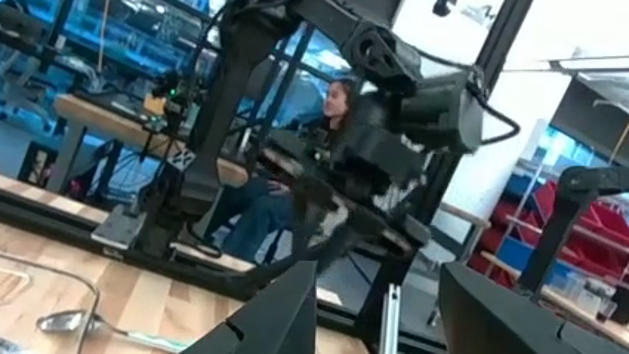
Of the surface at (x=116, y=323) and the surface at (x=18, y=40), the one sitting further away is the surface at (x=18, y=40).
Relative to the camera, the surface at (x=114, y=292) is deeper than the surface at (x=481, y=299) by 50.3 cm.
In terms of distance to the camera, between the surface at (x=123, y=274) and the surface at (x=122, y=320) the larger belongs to the surface at (x=123, y=274).
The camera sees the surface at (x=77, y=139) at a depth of 183.9 cm.
